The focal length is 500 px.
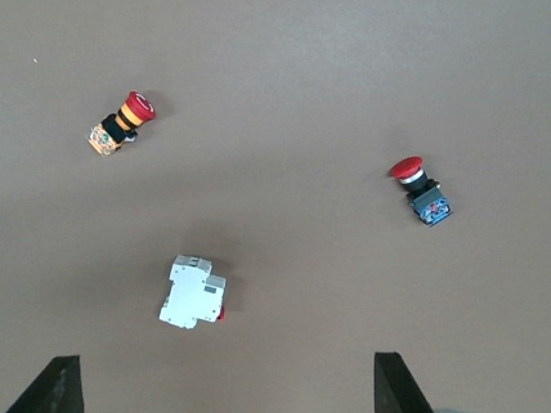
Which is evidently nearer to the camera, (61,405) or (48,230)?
(61,405)

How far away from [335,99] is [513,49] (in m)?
0.210

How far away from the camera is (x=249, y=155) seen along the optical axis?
0.591m

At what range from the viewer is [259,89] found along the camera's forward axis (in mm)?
574

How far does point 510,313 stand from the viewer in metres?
0.638

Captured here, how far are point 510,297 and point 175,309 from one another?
41.4 centimetres

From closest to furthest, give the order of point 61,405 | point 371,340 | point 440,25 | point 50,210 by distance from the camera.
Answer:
point 61,405
point 440,25
point 50,210
point 371,340

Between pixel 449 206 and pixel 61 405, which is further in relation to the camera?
pixel 449 206

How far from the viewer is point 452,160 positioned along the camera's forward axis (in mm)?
594

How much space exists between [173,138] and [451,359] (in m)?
0.448

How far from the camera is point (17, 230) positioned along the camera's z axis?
60.8 centimetres

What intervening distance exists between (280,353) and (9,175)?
40.3 centimetres

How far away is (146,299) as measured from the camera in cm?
63.0

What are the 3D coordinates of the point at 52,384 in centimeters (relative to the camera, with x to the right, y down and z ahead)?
(-5.9, 4.6, 13.0)

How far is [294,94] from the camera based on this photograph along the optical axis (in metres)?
0.576

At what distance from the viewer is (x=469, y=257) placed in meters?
0.622

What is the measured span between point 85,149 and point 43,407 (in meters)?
0.508

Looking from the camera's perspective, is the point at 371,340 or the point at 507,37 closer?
the point at 507,37

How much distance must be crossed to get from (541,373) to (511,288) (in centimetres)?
12.5

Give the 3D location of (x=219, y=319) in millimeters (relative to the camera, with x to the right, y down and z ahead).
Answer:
(-71, 143, 636)

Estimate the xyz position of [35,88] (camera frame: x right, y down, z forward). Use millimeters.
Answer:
(-283, -140, 570)

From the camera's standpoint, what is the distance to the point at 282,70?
57.0cm

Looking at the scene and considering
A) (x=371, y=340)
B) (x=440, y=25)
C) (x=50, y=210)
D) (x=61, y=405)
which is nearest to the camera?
(x=61, y=405)
